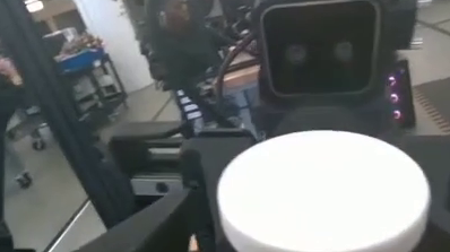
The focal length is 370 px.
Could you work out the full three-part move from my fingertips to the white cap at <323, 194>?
0.001m to the right; 0.023m up; 0.036m back.
